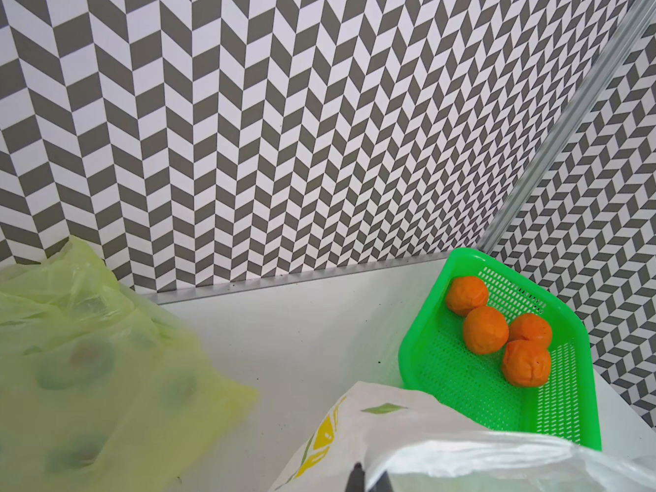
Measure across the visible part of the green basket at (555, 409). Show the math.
Physical size ≈ 26.2 cm
Edges: (421, 309), (595, 394)
Size in pixels = √((595 − 421)² + (394 − 309)²) = 194 px
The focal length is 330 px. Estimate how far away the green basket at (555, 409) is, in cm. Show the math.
Depth = focal length × physical size ÷ size in pixels = 330 × 26.2 ÷ 194 = 44.6 cm
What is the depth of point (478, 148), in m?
0.593
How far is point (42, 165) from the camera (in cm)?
30.5
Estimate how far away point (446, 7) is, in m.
0.391
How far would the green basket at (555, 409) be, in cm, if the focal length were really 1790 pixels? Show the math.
Depth = focal length × physical size ÷ size in pixels = 1790 × 26.2 ÷ 194 = 241.7 cm
